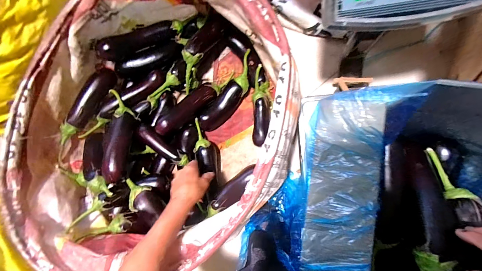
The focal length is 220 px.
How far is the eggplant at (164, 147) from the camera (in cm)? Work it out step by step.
Edges: (137, 127), (185, 165)
True size ~ 15.8 cm
Size in pixels = sqrt((185 - 137)**2 + (165 - 127)**2) = 61 px
Distance = focal length * true size / size in pixels = 220 * 15.8 / 61 = 57.0 cm
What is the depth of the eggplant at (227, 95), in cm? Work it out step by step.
Edges: (250, 51), (198, 123)
True size ~ 25.0 cm
Size in pixels = sqrt((250 - 198)**2 + (123 - 51)**2) = 89 px
Distance = focal length * true size / size in pixels = 220 * 25.0 / 89 = 61.8 cm
